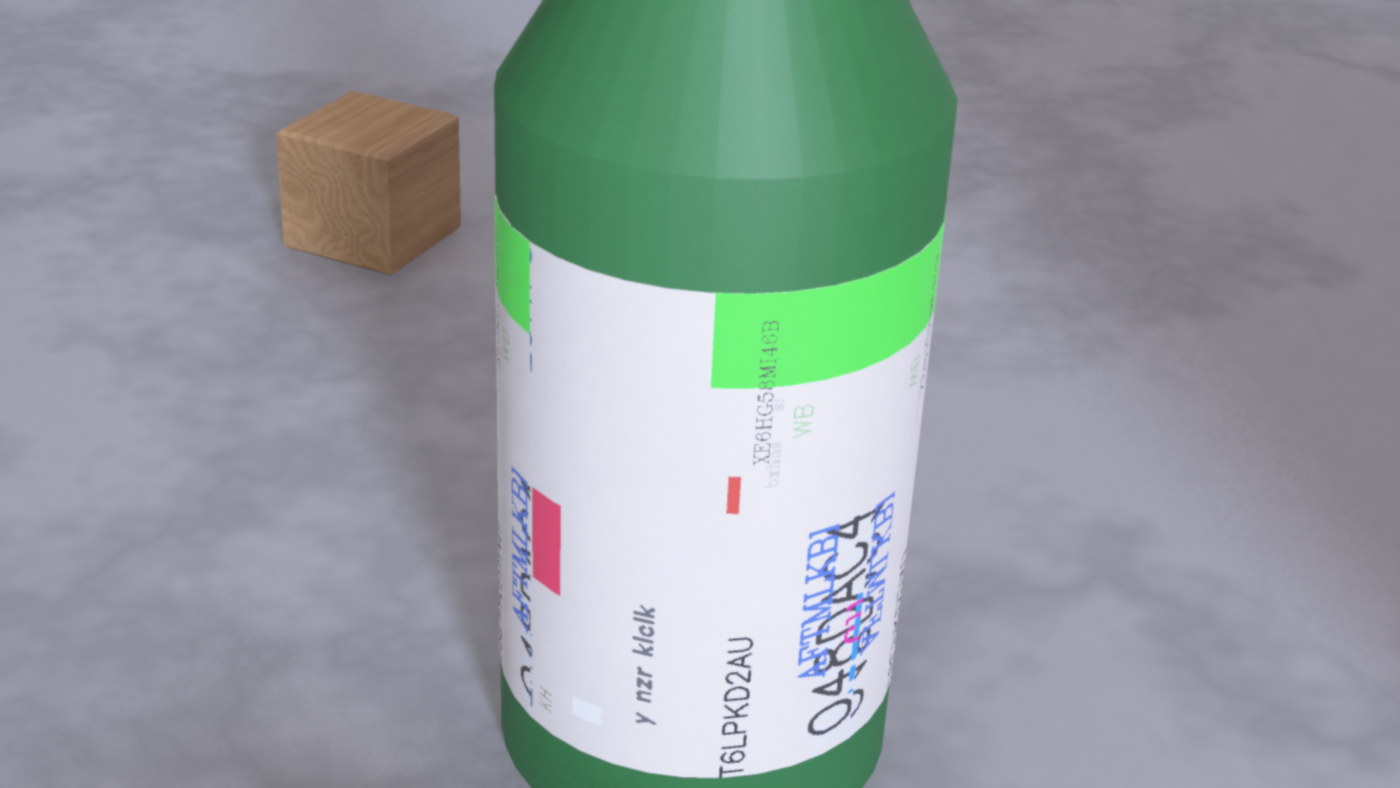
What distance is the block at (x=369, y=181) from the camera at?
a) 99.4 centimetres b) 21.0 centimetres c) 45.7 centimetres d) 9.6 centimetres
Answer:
c) 45.7 centimetres
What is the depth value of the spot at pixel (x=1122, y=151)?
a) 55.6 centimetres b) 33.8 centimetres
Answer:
a) 55.6 centimetres
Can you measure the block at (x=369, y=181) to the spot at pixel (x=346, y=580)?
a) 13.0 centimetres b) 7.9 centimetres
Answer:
a) 13.0 centimetres
